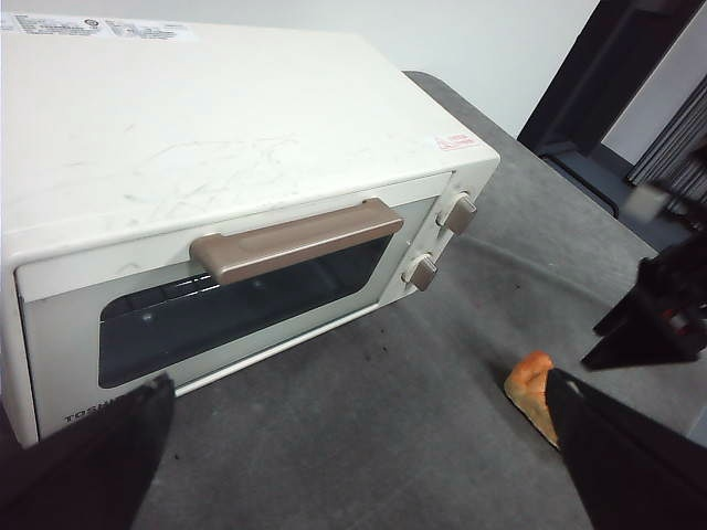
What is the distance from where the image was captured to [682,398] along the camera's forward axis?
62.3cm

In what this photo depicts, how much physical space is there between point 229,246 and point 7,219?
9.4 cm

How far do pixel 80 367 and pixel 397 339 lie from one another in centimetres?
31.2

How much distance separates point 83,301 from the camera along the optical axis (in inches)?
9.51

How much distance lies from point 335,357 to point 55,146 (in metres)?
0.30

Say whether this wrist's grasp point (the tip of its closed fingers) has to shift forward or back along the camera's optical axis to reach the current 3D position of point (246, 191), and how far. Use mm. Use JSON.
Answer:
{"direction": "forward", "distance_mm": 152}

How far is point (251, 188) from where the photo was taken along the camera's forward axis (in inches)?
10.99

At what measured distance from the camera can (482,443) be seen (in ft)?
1.53

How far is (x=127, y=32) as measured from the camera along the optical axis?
1.193 ft

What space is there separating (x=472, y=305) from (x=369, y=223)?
1.083 ft

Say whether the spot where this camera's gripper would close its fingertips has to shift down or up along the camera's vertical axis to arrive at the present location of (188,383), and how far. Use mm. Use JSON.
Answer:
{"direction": "down", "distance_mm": 59}

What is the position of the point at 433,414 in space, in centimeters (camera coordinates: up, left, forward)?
(-13.9, -6.7, 46.9)

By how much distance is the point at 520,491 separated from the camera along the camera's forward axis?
44.4cm

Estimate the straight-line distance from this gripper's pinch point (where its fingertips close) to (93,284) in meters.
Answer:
0.17

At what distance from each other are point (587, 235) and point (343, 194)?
659 mm

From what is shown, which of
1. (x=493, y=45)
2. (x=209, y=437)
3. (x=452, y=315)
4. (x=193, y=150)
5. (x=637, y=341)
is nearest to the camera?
(x=193, y=150)

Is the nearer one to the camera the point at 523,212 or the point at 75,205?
the point at 75,205

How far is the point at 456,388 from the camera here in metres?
0.50

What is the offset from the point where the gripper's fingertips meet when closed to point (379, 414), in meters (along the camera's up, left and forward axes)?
(-0.103, -0.015, 0.323)

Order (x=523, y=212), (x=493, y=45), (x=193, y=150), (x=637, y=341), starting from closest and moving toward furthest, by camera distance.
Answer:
(x=193, y=150) → (x=637, y=341) → (x=523, y=212) → (x=493, y=45)

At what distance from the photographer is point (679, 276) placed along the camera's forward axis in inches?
14.64

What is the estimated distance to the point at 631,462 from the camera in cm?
8.6

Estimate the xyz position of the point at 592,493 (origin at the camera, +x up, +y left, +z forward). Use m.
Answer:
(-0.045, -0.045, 0.099)

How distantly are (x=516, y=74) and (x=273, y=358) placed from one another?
1.22 metres

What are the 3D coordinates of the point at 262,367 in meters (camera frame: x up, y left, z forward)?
(-0.088, 0.087, 0.437)

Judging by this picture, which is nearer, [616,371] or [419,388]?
[419,388]

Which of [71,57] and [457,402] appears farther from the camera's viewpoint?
[457,402]
